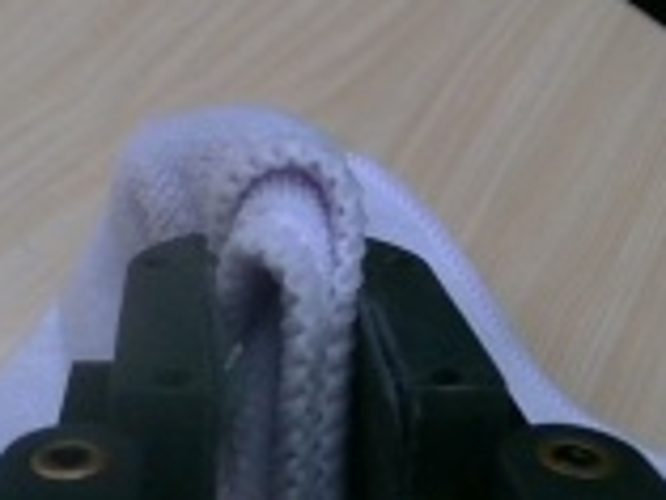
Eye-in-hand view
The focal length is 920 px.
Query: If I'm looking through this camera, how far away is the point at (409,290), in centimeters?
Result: 9.5 centimeters.
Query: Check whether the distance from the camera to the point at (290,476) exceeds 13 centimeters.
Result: No.
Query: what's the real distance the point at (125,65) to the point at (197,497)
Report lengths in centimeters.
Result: 22.4 centimeters.
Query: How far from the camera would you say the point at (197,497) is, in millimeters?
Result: 76 millimeters.
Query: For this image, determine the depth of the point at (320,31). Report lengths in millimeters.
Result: 332 millimeters.
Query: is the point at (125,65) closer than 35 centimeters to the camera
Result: Yes.
